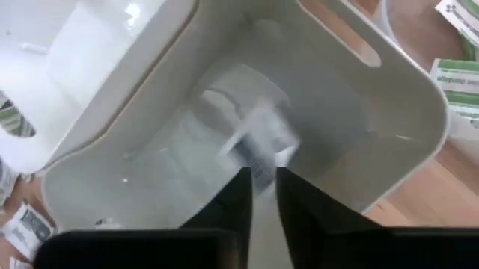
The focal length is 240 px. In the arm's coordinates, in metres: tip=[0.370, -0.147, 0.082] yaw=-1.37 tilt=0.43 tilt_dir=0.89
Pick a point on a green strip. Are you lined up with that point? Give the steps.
Green strip: at (461, 66)
Going straight down, the gripper lands at: (288, 155)
Offset right in the image ~ 0.109 m
Offset up in the image ~ 0.060 m
Image right, in the arm's axes = (cos(yaw), sin(yaw)) = (cos(-1.37), sin(-1.37)) = (0.199, -0.980)
Image up, in the arm's axes = (-sin(yaw), cos(yaw)) = (0.980, 0.199)
Move = offset right * image right + offset up * image up = 0.109 * (0.199, -0.980) + 0.060 * (0.980, 0.199) = (0.080, -0.095) m
Goal = tip + move = (0.370, -0.147) + (0.080, -0.095) = (0.450, -0.242) m
Distance to move = sqrt(0.080**2 + (-0.095)**2) = 0.124 m
Lined up (within 0.02 m)? 0.124 >= 0.02, so no
